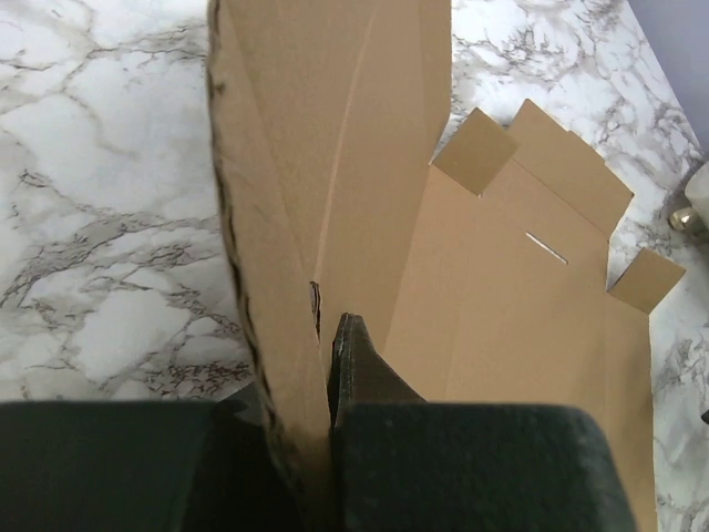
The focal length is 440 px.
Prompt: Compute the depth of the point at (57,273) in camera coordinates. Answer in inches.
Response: 8.8 in

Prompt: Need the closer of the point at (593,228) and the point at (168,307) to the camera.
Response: The point at (168,307)

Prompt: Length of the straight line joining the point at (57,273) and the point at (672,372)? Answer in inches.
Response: 22.7 in

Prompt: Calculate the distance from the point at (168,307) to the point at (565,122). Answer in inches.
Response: 18.8 in

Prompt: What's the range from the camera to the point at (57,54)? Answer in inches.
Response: 10.0 in

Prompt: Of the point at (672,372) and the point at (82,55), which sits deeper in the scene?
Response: The point at (672,372)

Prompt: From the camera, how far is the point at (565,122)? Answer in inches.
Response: 19.9 in

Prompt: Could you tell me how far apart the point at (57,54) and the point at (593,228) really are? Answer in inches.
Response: 19.3 in

